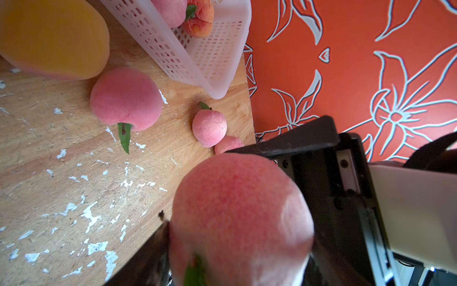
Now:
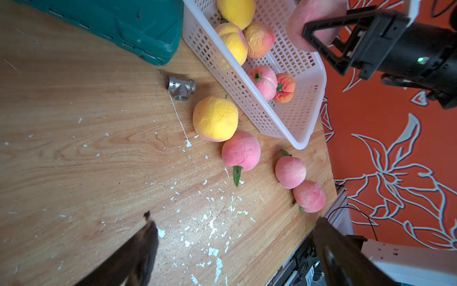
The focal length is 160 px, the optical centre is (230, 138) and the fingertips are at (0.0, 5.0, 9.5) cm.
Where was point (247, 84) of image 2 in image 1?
out of view
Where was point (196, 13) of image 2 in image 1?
out of view
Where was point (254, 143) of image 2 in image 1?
[147, 88]
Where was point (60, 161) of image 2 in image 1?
out of view
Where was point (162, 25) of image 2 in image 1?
out of view
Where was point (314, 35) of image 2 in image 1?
out of view
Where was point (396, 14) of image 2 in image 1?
out of view
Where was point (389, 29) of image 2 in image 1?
out of view
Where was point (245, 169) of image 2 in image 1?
[138, 127]
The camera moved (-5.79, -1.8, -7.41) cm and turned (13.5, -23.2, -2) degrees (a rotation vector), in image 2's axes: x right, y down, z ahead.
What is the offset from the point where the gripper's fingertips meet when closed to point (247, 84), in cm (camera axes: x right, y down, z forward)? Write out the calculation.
Same point in image 1: out of view, so can't triangulate
Depth by eye ≈ 25.4 cm
Right of the camera ≈ 2.6 cm
Down from the camera ≈ -7.9 cm
Offset = (right, down, depth) - fingertips = (2.6, -7.9, 25.4) - (0.0, 5.0, 9.5) = (2.6, -12.9, 15.9) cm
Would the fingertips close on that exact spot? no
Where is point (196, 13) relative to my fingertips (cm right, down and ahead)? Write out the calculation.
Same point in image 1: out of view, so can't triangulate
Depth by eye ≈ 21.0 cm
Right of the camera ≈ -4.5 cm
Down from the camera ≈ -15.3 cm
Offset = (right, down, depth) - fingertips = (-4.5, -15.3, 21.0) - (0.0, 5.0, 9.5) = (-4.5, -20.3, 11.5) cm
Would the fingertips close on that exact spot? no
